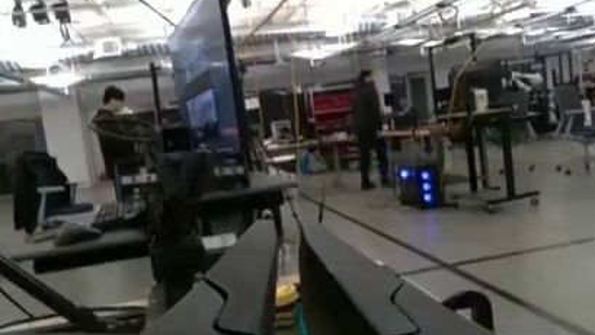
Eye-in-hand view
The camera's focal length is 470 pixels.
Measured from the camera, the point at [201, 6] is 1.26 metres away.
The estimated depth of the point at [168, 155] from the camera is 0.61 metres.
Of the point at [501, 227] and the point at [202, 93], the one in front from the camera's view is the point at [202, 93].
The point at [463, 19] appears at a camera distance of 5.69 metres.
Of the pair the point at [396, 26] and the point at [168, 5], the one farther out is the point at [396, 26].
